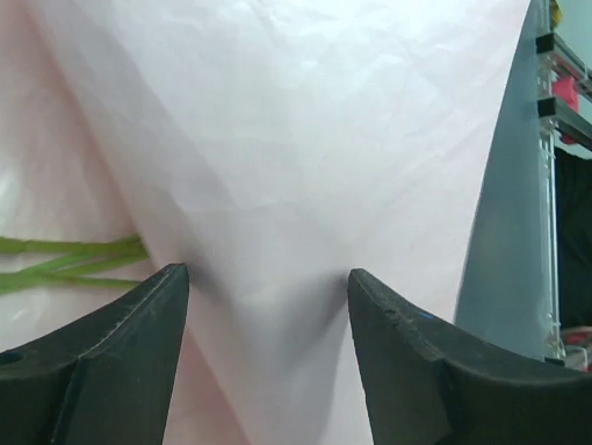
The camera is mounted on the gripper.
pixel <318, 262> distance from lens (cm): 16
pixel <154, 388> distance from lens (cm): 11
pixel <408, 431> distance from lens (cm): 9
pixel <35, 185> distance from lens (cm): 22
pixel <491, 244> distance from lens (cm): 60
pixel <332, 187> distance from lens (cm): 16
